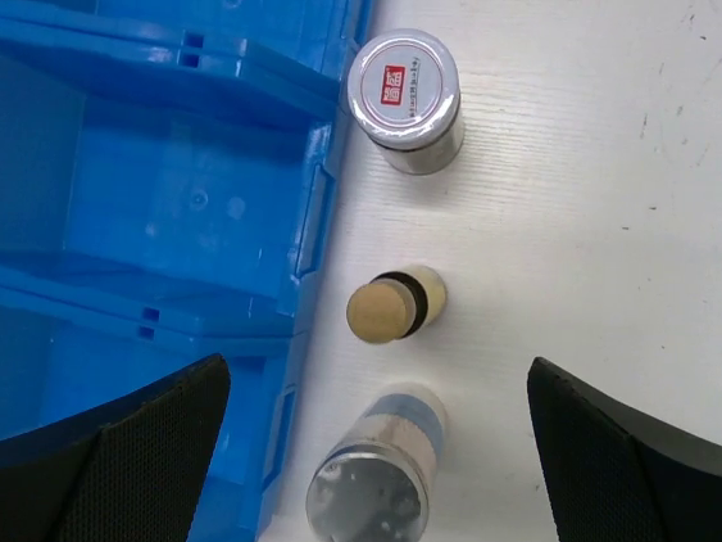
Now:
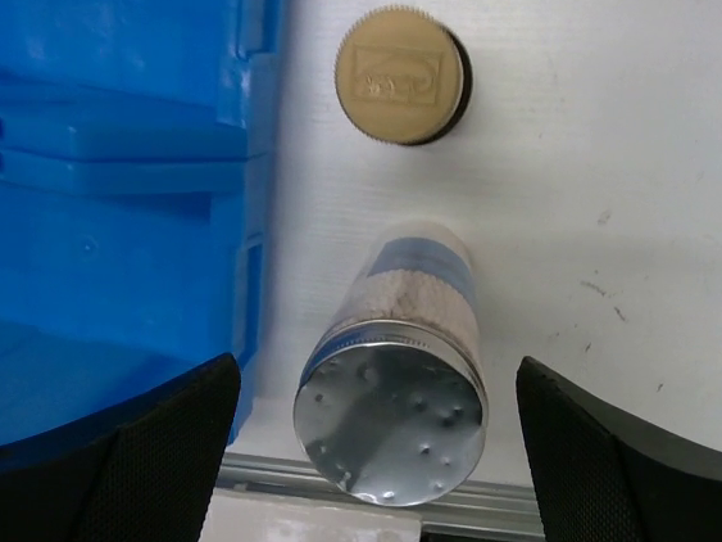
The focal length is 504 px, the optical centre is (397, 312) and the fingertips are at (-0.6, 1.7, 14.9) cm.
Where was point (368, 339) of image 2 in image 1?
[356, 453]
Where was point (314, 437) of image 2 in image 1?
[316, 514]
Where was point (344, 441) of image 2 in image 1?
[335, 519]
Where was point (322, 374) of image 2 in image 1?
[325, 475]
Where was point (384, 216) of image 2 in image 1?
[384, 377]
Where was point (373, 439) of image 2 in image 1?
[353, 519]
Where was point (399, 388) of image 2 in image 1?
[373, 486]
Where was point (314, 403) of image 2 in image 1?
[318, 494]
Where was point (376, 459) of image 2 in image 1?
[353, 532]
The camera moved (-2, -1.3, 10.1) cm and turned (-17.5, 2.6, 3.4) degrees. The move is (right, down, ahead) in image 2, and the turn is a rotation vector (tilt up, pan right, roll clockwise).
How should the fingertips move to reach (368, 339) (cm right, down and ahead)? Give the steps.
In image 1: (356, 453)
Lens distortion: small
Corrected for the turn = (356, 453) rotated by (17.5, -2.6, -3.4) degrees = (338, 299)
Shift in y = 299 - 339 = -40 px
Pixels from centre = 299 - 312 = -13 px
Depth = (focal length * move down - pixels from centre * move ahead) / shift = (504 * (-1.3) - (-13) * 10.1) / (-40) = (-655.2 - (-131.3)) / (-40) = -523.9 / (-40) = 13.1 cm
Right of the camera = (x - centre x) * depth / focal length = (368 - 397) * 13.1 / 504 = -0.8 cm
Down from the camera = (y - centre y) * depth / focal length = (339 - 312) * 13.1 / 504 = 0.7 cm
From the fingertips = (right, down, depth) - fingertips = (-0.8, 0.7, 13.1) - (-0.6, 1.7, 14.9) = (-0.2, -1.0, -1.8) cm
Would the fingertips close on that exact spot? no
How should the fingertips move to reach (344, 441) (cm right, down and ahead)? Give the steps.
In image 1: (335, 519)
Lens distortion: small
Corrected for the turn = (335, 519) rotated by (17.5, -2.6, -3.4) degrees = (324, 359)
Shift in y = 359 - 441 = -82 px
Pixels from centre = 359 - 312 = 47 px
Depth = (focal length * move down - pixels from centre * move ahead) / shift = (504 * (-1.3) - 47 * 10.1) / (-82) = (-655.2 - 474.7) / (-82) = -1129.9 / (-82) = 13.8 cm
Right of the camera = (x - centre x) * depth / focal length = (344 - 397) * 13.8 / 504 = -1.5 cm
Down from the camera = (y - centre y) * depth / focal length = (441 - 312) * 13.8 / 504 = 3.5 cm
From the fingertips = (right, down, depth) - fingertips = (-1.5, 3.5, 13.8) - (-0.6, 1.7, 14.9) = (-0.9, 1.8, -1.1) cm
Would the fingertips close on that exact spot? yes
